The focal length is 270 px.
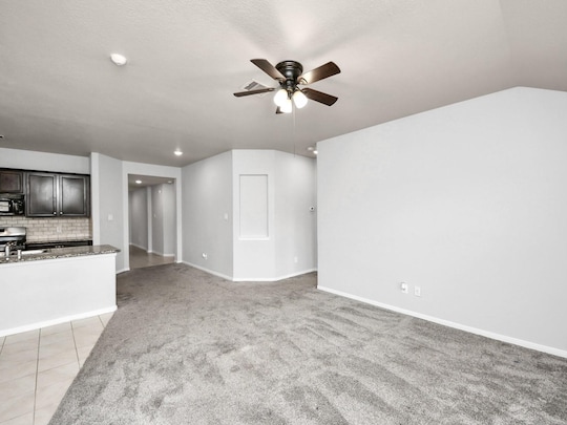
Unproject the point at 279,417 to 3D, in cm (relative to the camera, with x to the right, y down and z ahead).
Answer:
(-2, 140, 182)

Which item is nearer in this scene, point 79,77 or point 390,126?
point 79,77

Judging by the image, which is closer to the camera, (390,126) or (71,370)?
(71,370)

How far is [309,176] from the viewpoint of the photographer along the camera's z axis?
6037 millimetres

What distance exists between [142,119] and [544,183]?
465cm

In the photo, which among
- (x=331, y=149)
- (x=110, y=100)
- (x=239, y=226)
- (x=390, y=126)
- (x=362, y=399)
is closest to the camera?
(x=362, y=399)

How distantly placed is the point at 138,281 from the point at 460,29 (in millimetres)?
6096

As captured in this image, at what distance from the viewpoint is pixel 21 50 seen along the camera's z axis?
6.85ft

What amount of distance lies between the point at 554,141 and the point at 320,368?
3095 mm

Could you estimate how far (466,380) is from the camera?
7.23 ft

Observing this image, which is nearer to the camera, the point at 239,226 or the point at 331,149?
the point at 331,149

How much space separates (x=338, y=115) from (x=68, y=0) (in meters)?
2.79

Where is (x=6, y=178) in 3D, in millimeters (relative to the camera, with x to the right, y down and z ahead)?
(-5007, -605, 4912)

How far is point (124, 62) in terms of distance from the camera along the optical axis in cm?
222

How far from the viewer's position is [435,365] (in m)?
2.42

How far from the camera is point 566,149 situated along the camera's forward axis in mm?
2515

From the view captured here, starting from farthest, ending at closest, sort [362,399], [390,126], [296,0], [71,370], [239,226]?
[239,226] > [390,126] > [71,370] > [362,399] > [296,0]

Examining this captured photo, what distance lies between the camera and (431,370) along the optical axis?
234 centimetres

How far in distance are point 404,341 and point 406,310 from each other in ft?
2.78

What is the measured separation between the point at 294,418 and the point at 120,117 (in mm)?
3830

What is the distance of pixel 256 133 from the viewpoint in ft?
14.2

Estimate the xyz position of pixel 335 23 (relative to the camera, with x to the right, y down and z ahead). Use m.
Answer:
(0.35, -1.25, 1.80)

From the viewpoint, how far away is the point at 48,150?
17.4ft
